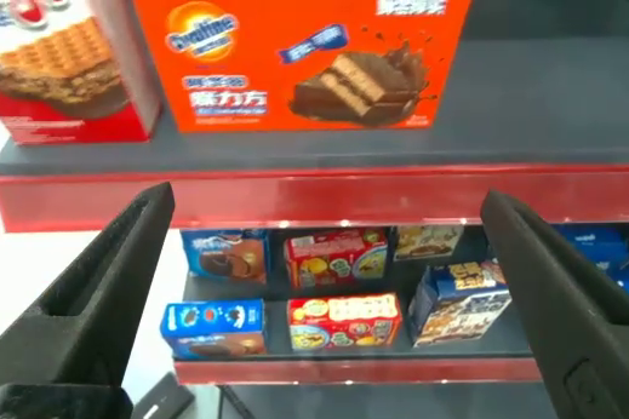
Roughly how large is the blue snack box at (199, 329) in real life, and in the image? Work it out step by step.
True size ≈ 13.2 cm
Endpoints: (161, 331), (263, 327)
Apparent size = √((263 - 161)² + (331 - 327)²) = 102 px
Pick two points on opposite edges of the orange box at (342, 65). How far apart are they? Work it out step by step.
True size ≈ 16.8 cm
Endpoints: (156, 65), (449, 65)
Apparent size = 449 - 156 = 293 px
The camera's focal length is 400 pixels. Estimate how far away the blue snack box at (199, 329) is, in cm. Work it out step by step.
Depth = focal length × true size / apparent size = 400 × 13.2 / 102 = 51.8 cm
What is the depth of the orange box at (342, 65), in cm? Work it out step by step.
Depth = focal length × true size / apparent size = 400 × 16.8 / 293 = 22.9 cm
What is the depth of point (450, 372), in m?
0.57
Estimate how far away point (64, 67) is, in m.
0.22
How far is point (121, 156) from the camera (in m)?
0.26
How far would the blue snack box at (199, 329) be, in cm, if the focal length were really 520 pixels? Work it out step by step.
Depth = focal length × true size / apparent size = 520 × 13.2 / 102 = 67.3 cm
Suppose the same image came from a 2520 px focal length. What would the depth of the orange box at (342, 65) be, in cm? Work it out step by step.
Depth = focal length × true size / apparent size = 2520 × 16.8 / 293 = 144.5 cm
